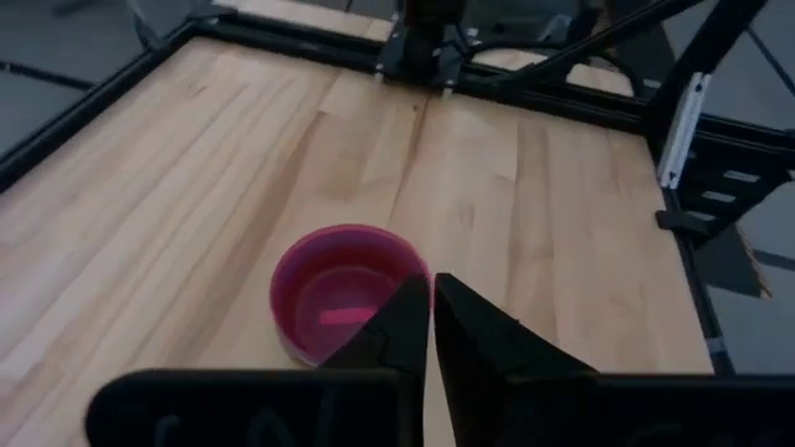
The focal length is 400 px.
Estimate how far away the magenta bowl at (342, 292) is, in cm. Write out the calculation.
True size ≈ 11.3 cm
Edges: (278, 326), (396, 234)
Size in the image = √((396 − 278)² + (326 − 234)²) = 150 px
Depth = focal length × true size / size in the image = 400 × 11.3 / 150 = 30.1 cm
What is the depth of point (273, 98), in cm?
55.3
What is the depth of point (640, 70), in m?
0.725
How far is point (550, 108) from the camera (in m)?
0.620
